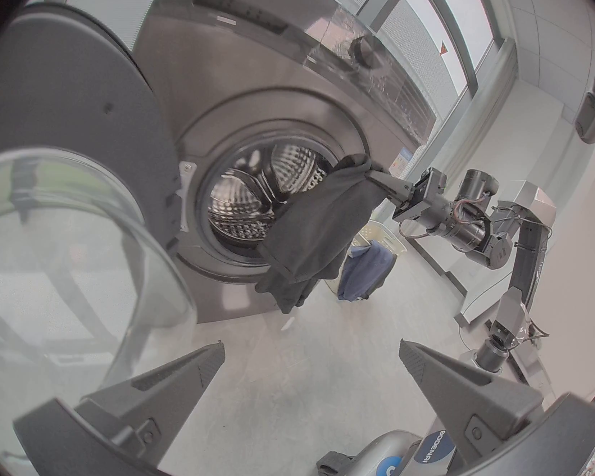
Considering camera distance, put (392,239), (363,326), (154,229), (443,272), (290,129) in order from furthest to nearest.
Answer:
(443,272) → (392,239) → (363,326) → (290,129) → (154,229)

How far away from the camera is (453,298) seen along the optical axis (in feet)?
5.658

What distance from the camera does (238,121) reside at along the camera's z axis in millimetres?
238

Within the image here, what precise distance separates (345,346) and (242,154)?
80.2cm

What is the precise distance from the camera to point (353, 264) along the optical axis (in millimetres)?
799

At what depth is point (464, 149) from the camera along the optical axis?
142.2 cm

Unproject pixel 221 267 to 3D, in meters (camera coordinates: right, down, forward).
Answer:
(-0.179, 0.068, 0.420)

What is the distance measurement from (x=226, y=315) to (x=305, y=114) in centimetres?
60.3

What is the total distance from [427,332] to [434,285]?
92.3 cm

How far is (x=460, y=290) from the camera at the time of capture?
6.408ft

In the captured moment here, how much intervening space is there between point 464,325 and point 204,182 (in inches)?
86.77

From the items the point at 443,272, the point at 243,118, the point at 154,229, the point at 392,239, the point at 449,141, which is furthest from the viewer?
the point at 443,272

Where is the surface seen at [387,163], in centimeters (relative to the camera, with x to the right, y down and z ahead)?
(21.2, -18.2, 40.4)

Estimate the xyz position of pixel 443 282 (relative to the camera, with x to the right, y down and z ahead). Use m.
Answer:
(1.861, 0.543, 1.939)

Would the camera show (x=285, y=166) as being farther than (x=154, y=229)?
Yes

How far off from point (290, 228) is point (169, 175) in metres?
0.177

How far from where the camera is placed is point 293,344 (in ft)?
2.100

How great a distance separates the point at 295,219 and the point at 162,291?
7.73 inches

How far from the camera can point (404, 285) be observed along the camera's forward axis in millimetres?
1383

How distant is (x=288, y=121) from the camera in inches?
10.56

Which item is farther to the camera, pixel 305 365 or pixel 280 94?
pixel 305 365

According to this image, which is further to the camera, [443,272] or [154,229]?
[443,272]

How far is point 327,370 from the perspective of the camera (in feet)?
1.975
